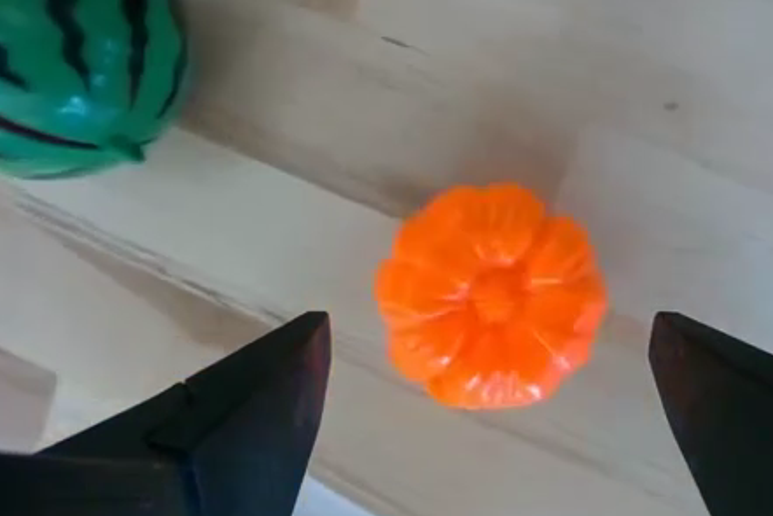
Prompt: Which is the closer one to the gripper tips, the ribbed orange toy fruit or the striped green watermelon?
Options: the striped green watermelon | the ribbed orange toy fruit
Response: the ribbed orange toy fruit

